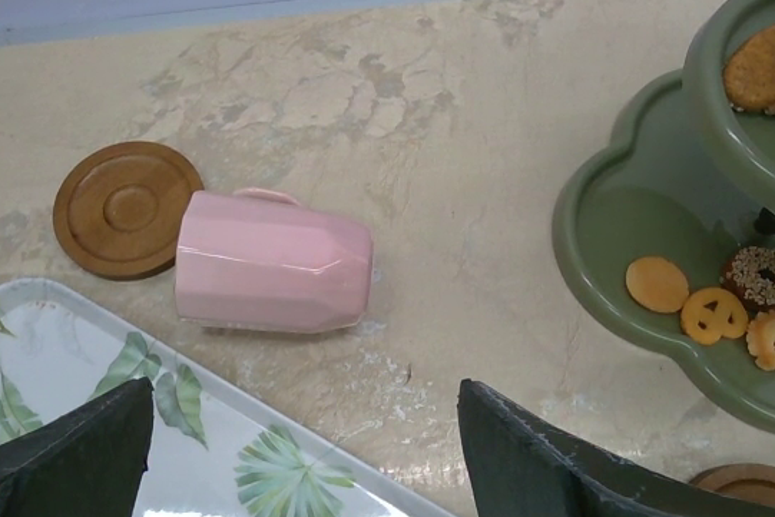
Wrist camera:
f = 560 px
**Question:** Is the pink cup within the 410 millimetres mark from the gripper's fingertips when measured in a straight line?
A) No
B) Yes
**Answer:** B

**Question:** Judging by the photo, is the round brown wooden saucer @ column 122, row 198 left of the gripper fingertips or right of them?
A) right
B) left
**Answer:** B

**Question:** Moving the gripper 100 millimetres ahead, are its fingertips carried past the round brown wooden saucer @ column 122, row 198?
A) No
B) Yes
**Answer:** A

